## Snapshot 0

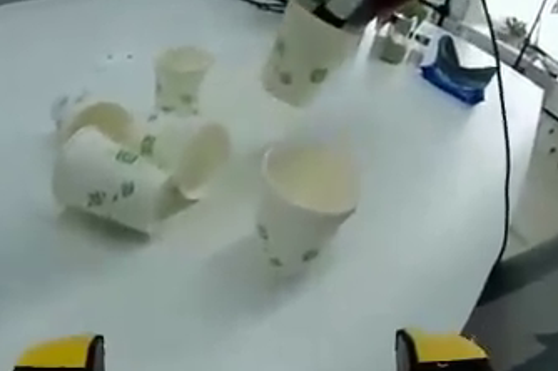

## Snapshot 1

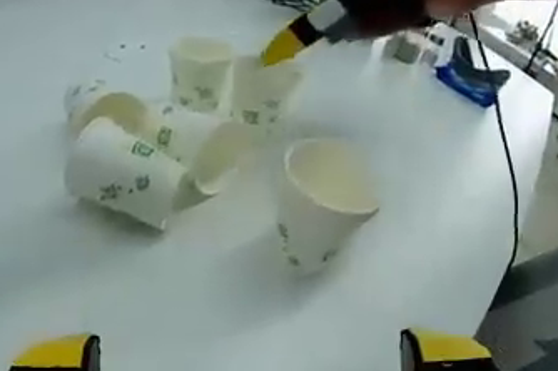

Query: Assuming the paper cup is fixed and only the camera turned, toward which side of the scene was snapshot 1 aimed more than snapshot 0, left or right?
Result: right
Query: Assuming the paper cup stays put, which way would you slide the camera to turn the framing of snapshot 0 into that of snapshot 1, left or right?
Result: right
